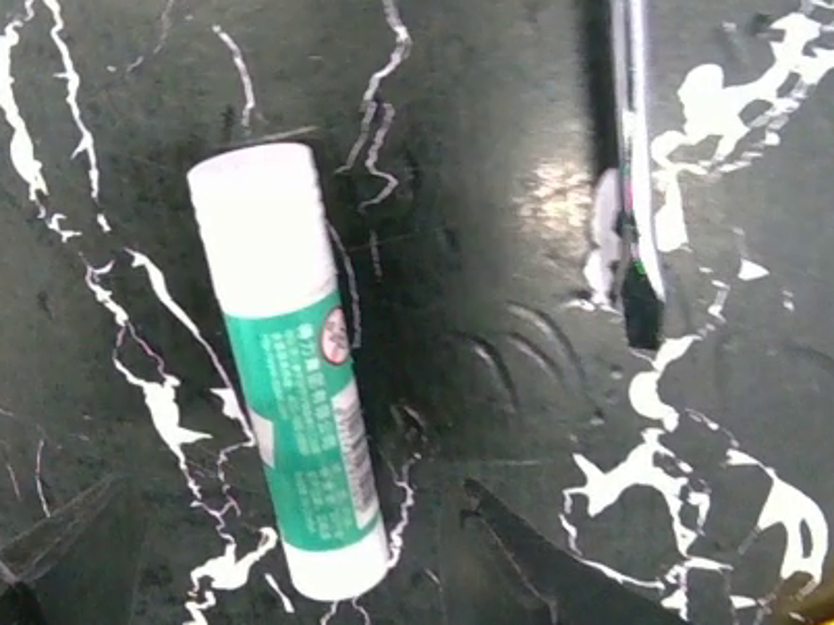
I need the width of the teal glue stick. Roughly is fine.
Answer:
0.02 meters.
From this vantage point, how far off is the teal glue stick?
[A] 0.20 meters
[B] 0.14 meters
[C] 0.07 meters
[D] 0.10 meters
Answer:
B
